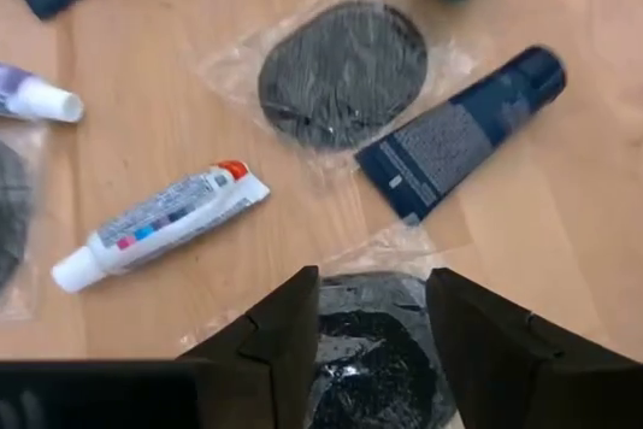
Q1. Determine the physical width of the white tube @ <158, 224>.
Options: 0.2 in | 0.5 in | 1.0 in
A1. 1.0 in

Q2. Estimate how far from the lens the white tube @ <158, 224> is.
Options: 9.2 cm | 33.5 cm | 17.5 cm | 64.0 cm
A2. 17.5 cm

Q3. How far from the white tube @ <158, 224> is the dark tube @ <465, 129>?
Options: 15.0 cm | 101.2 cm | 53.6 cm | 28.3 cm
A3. 15.0 cm

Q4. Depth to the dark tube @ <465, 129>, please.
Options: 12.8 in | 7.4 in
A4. 7.4 in

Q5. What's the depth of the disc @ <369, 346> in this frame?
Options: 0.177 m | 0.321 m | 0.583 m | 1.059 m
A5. 0.177 m

